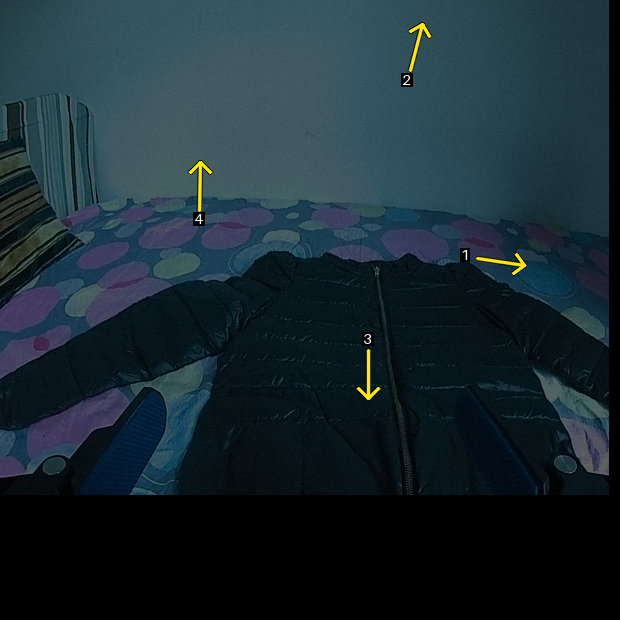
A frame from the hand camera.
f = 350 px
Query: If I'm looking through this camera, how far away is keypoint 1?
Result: Maybe 66.7 cm.
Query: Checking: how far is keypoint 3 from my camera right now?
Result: Roughly 33.0 cm from the viewpoint.
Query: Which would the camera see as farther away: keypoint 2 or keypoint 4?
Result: The more distant is keypoint 4.
